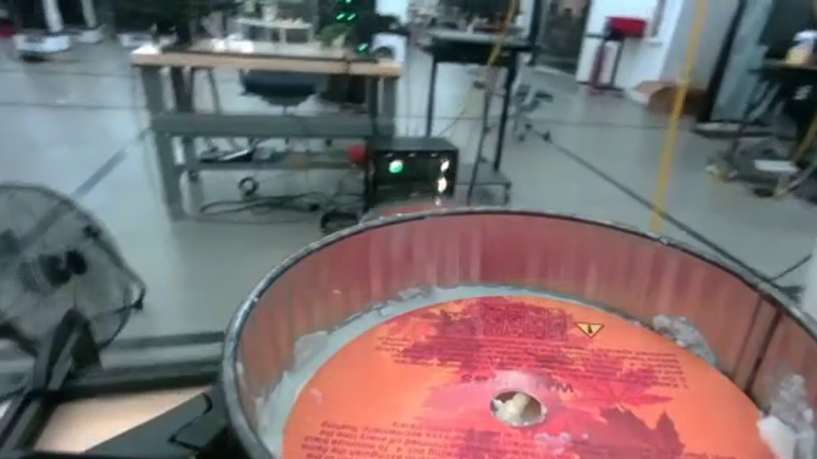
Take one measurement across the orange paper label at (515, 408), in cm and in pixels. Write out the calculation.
Actual span ≈ 7.9 cm
Endpoints: (293, 408), (754, 408)
Apparent span = 754 − 293 = 461 px
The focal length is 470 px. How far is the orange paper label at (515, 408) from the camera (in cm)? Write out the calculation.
Distance = focal length × actual span / apparent span = 470 × 7.9 / 461 = 8.1 cm
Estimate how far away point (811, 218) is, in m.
3.272
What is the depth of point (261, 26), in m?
2.379
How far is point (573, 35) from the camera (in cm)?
606.1
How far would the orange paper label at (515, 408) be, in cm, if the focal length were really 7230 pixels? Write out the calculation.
Distance = focal length × actual span / apparent span = 7230 × 7.9 / 461 = 123.9 cm
